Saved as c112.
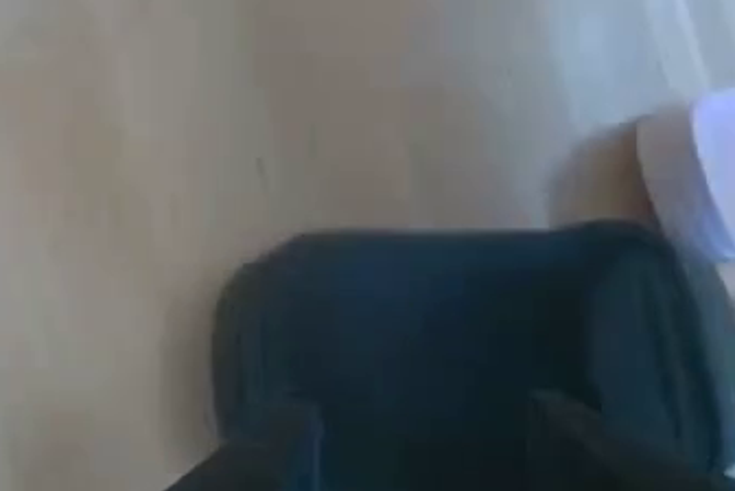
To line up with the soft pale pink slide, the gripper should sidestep right.
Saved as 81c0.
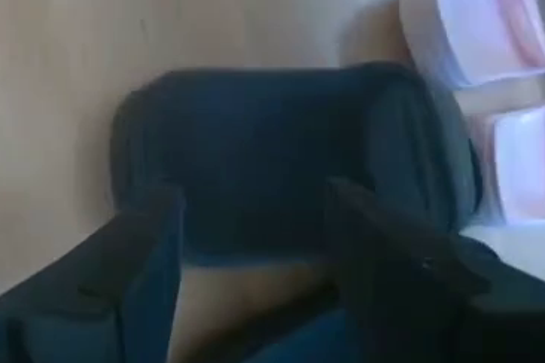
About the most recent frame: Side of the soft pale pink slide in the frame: right.
